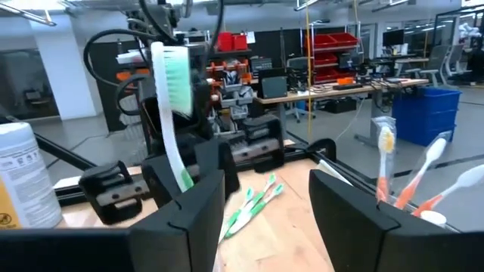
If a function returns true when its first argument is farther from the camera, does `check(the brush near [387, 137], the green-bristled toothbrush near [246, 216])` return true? No.
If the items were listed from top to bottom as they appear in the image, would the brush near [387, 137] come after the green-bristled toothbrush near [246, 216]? No.
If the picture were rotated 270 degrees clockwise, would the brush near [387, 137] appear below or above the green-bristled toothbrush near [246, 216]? Above.
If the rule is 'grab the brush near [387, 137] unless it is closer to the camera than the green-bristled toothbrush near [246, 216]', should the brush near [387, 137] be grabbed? No.
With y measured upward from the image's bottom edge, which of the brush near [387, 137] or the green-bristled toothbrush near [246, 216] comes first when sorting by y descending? The brush.
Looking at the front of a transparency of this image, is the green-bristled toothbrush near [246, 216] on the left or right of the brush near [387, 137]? Left.
